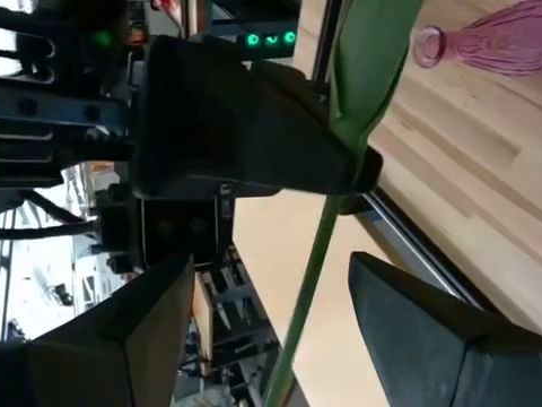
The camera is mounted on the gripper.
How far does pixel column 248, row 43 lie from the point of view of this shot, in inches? Somewhere near 81.3in.
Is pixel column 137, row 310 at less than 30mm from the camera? No.
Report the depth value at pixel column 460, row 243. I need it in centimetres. Approximately 51.9cm.
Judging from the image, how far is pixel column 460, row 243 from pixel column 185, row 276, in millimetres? My estimate is 513mm.
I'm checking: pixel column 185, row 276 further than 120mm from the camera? No.
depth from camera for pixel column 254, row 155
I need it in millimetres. Pixel column 254, row 155 sits about 119mm away.
